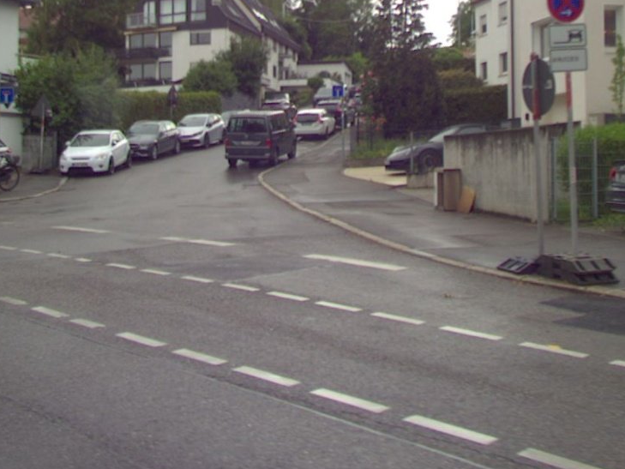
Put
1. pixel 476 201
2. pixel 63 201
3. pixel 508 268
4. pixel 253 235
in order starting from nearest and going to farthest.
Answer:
pixel 508 268 → pixel 253 235 → pixel 476 201 → pixel 63 201

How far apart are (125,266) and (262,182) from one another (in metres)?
17.8

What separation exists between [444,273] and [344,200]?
36.6 feet

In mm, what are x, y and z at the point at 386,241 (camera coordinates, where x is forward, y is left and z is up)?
(12287, -1034, -76)

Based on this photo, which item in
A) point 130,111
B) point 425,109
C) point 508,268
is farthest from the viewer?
point 130,111

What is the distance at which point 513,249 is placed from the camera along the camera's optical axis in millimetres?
10997

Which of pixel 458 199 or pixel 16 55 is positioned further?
pixel 16 55

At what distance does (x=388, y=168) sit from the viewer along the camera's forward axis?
25252 millimetres

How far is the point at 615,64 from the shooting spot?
25.0 m

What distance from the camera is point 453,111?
123 feet

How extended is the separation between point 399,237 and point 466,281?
3.71 meters

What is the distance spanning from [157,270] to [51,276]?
120cm

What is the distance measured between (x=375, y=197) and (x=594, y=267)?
12478 mm

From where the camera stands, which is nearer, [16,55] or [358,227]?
[358,227]

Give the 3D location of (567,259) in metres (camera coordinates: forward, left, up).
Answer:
(10.26, -2.95, -0.26)

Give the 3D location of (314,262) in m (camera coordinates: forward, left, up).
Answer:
(10.25, -0.01, -0.31)

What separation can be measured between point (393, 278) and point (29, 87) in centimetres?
2501

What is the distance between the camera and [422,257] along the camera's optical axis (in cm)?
1066

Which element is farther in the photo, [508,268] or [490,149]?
[490,149]

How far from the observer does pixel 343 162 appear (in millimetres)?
31072

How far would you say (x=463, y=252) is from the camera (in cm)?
1095

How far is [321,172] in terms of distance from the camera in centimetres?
3061

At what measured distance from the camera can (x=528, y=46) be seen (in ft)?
104
